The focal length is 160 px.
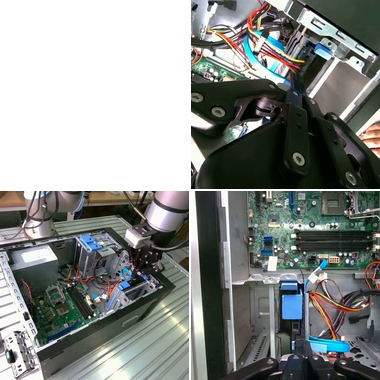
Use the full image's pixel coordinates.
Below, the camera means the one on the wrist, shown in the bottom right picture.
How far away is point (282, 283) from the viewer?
0.162m

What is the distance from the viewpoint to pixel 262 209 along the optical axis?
294 mm

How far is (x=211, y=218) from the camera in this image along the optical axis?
14.4 centimetres

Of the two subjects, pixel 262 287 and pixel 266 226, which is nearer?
pixel 266 226

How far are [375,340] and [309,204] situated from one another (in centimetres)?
29.8

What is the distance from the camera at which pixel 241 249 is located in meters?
0.266

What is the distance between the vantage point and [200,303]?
1.101ft

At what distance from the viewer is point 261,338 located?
0.970 ft

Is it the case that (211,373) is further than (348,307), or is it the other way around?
(348,307)

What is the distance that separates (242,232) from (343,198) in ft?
0.639

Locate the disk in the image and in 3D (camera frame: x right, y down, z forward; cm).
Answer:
(292,305), at (0.7, 2.1, 16.3)

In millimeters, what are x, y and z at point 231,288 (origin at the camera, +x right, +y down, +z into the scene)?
(-53, 3, 155)

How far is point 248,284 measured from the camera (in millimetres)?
310

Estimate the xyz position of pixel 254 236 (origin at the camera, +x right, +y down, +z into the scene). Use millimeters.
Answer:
(-57, -91, 296)

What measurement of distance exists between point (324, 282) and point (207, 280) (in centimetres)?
20.5

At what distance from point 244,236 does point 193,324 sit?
22.1 cm

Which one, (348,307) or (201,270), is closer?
(201,270)

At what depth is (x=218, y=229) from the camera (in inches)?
5.72
